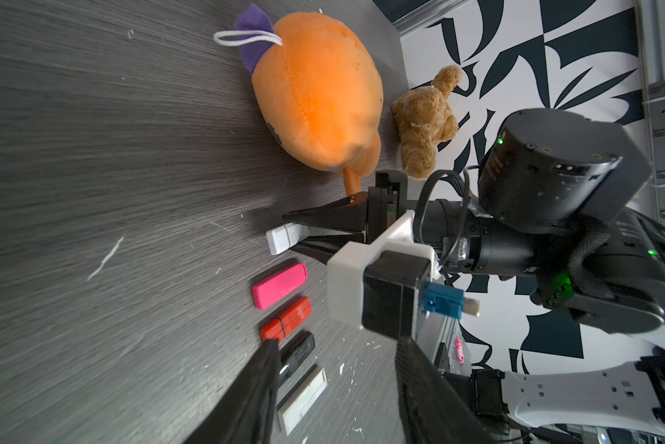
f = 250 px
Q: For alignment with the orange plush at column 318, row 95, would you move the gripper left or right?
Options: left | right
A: left
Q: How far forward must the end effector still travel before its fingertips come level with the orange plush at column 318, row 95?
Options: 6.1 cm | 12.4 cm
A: 12.4 cm
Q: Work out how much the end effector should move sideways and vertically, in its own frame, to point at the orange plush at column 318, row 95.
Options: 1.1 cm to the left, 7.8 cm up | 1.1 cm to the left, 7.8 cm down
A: 1.1 cm to the left, 7.8 cm up
